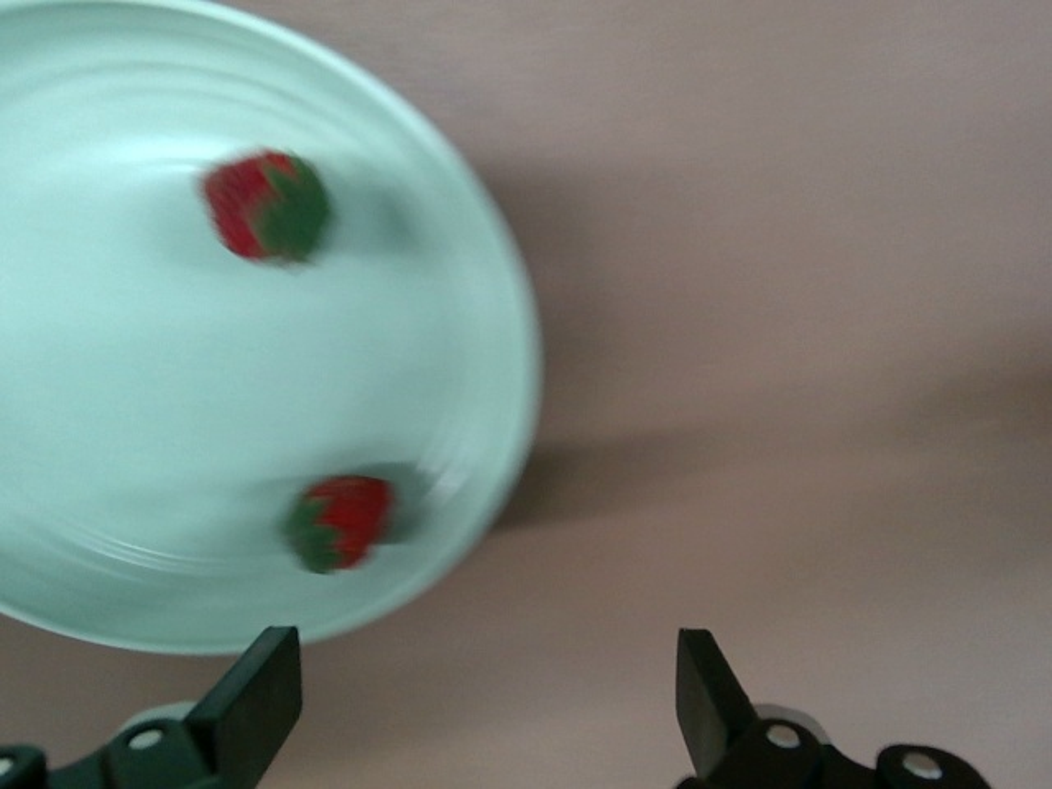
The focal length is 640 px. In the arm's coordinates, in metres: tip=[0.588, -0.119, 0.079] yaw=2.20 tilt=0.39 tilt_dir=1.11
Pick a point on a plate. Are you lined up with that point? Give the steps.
Plate: pixel (188, 382)
Where the gripper would land: (467, 513)
Gap right in the picture ~ -0.084 m
Gap up in the picture ~ 0.050 m
Picture right, in the arm's axes = (cos(yaw), sin(yaw)) = (cos(2.20), sin(2.20)) = (-0.589, 0.808)
Picture up, in the arm's axes = (-sin(yaw), cos(yaw)) = (-0.808, -0.589)
Move = gap right * picture right + gap up * picture up = -0.084 * (-0.589, 0.808) + 0.050 * (-0.808, -0.589) = (0.009, -0.097) m
Target = tip + move = (0.588, -0.119) + (0.009, -0.097) = (0.597, -0.216) m
Length of the move = sqrt(0.009**2 + (-0.097)**2) = 0.097 m
Lined up (within 0.02 m)? 0.097 >= 0.02, so no
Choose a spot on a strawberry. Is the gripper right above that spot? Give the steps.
Strawberry: pixel (268, 201)
Where the gripper would land: (467, 513)
Gap right in the picture ~ -0.046 m
Gap up in the picture ~ 0.105 m
Picture right, in the arm's axes = (cos(yaw), sin(yaw)) = (cos(2.20), sin(2.20)) = (-0.589, 0.808)
Picture up, in the arm's axes = (-sin(yaw), cos(yaw)) = (-0.808, -0.589)
Move = gap right * picture right + gap up * picture up = -0.046 * (-0.589, 0.808) + 0.105 * (-0.808, -0.589) = (-0.058, -0.099) m
Target = tip + move = (0.588, -0.119) + (-0.058, -0.099) = (0.530, -0.218) m
Length of the move = sqrt((-0.058)**2 + (-0.099)**2) = 0.115 m
Lined up (within 0.02 m)? 0.115 >= 0.02, so no
